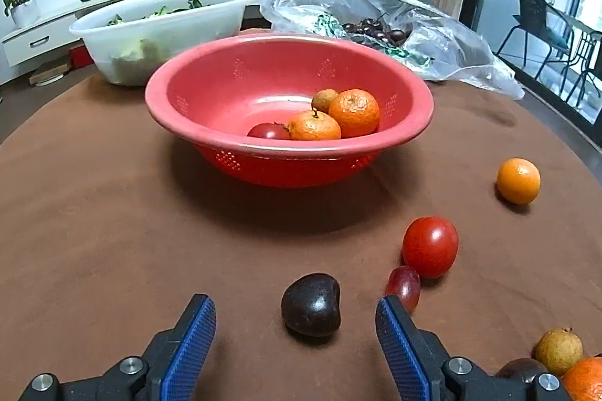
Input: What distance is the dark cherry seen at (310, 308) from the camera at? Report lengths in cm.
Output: 13.3 centimetres from the camera.
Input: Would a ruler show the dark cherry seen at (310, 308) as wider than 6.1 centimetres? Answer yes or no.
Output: No
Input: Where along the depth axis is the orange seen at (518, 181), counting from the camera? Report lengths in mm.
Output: The depth is 198 millimetres.
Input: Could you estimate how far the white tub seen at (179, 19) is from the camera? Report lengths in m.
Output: The white tub seen at (179, 19) sits about 0.244 metres away.
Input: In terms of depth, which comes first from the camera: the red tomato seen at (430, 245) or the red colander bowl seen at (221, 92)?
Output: The red tomato, it seems.
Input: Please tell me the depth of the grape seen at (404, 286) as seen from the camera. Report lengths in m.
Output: About 0.149 metres from the camera.
